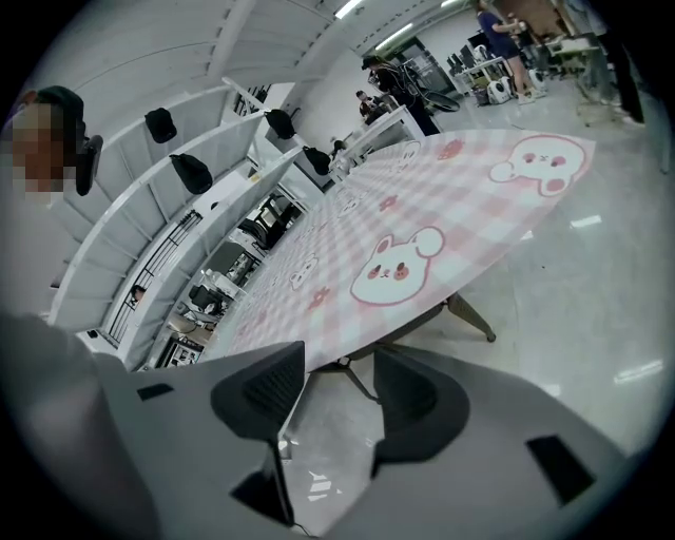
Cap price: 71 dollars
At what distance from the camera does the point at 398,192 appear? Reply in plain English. The camera is 21.3 cm from the point at 398,192.
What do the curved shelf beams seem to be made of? White-painted metal
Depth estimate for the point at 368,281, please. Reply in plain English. 13.7 cm or so.
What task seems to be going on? Unclear; the gripper is empty, near a rack of caps
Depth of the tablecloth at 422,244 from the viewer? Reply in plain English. 11.5 cm.
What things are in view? Table, black caps, white rack, people, gripper jaws
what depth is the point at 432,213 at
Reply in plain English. About 12.8 cm.
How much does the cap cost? 71 dollars
